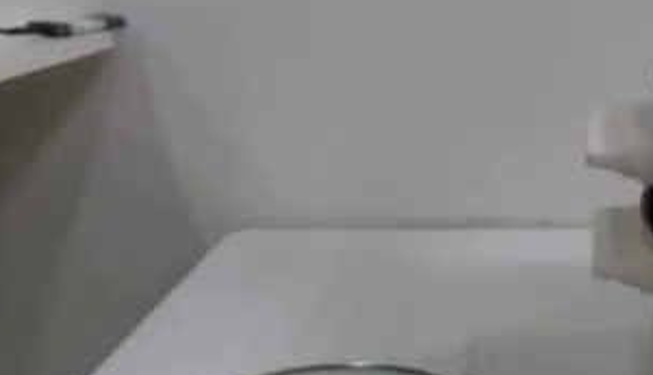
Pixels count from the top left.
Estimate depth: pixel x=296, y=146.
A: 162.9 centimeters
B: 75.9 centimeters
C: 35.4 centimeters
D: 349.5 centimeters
B: 75.9 centimeters
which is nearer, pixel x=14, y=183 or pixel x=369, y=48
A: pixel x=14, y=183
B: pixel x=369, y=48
B: pixel x=369, y=48
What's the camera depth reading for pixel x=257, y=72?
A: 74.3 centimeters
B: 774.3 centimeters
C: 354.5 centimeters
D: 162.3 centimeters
A: 74.3 centimeters
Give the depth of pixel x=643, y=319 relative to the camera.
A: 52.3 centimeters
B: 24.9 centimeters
A: 52.3 centimeters
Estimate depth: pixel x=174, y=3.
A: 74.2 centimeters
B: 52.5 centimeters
A: 74.2 centimeters
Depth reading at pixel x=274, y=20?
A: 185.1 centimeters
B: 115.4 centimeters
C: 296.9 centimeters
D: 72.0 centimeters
D: 72.0 centimeters
